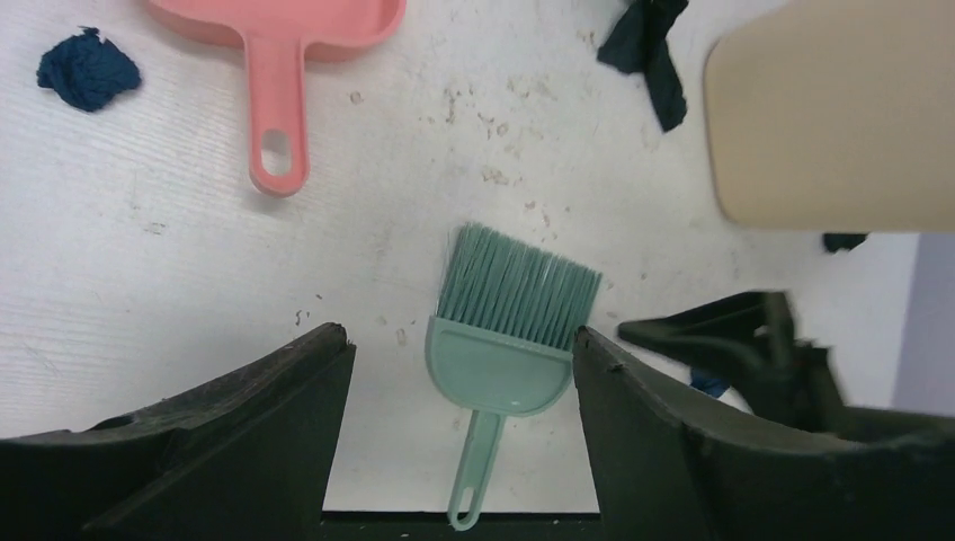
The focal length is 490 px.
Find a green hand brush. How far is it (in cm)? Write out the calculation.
Pixel: (518, 292)
Endpoints: (449, 505), (534, 248)
Size in pixels = √((534 − 449)² + (505 − 248)²) = 271 px
Real size ≈ 18.4 cm
Distance = focal length × real size / size in pixels = 490 × 18.4 / 271 = 33.3 cm
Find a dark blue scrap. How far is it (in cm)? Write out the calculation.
Pixel: (88, 70)
Endpoints: (54, 91), (121, 51)
Size in pixels = √((121 − 54)² + (91 − 51)²) = 78 px
Real size ≈ 3.3 cm
Distance = focal length × real size / size in pixels = 490 × 3.3 / 78 = 20.7 cm
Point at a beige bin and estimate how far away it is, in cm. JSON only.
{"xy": [830, 76], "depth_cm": 33.0}
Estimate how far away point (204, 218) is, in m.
0.249
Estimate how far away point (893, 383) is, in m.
0.617
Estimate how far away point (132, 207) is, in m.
0.235
